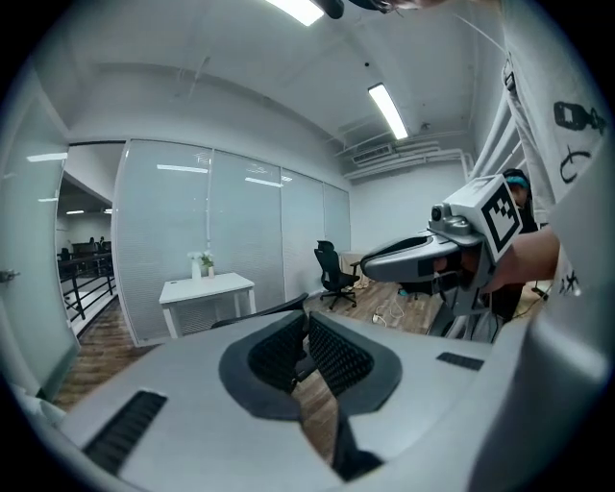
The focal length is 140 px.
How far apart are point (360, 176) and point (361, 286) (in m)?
2.46

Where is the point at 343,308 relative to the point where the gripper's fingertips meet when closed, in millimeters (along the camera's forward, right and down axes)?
(1989, 538, 944)

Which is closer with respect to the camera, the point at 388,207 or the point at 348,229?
the point at 388,207

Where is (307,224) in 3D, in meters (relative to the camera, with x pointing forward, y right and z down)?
(2.499, -0.004, -0.353)

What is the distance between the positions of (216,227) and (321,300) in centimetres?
196.4

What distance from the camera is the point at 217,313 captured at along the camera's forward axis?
1450 mm

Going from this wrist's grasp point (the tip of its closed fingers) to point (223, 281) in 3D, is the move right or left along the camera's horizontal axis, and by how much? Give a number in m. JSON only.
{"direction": "left", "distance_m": 0.827}

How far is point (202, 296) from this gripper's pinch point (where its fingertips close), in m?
1.17

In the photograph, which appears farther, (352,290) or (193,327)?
(352,290)

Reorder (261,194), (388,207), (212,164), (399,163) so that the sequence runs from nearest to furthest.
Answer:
1. (212,164)
2. (261,194)
3. (399,163)
4. (388,207)

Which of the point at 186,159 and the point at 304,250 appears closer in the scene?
the point at 186,159

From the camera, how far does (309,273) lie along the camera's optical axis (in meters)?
2.57

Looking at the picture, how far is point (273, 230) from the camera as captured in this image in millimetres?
2035

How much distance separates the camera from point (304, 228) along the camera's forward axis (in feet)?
8.02

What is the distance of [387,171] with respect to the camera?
2.83m

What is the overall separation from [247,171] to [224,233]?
860 millimetres

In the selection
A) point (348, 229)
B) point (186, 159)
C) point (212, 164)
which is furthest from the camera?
point (348, 229)

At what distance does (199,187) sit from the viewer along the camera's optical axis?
133.4cm

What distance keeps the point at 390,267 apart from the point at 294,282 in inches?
90.87

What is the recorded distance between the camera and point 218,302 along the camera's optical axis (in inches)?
57.70

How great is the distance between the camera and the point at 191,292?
912 mm

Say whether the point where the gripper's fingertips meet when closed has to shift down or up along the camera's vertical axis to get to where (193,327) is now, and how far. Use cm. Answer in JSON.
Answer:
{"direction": "down", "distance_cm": 87.5}

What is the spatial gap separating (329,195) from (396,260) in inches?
116.26

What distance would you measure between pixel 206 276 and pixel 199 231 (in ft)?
1.65

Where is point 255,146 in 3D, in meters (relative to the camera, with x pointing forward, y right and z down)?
(1.720, -0.735, -1.362)

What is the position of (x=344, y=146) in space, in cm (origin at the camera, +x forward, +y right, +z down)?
(269.5, 77.2, -209.2)

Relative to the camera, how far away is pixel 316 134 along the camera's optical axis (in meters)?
2.51
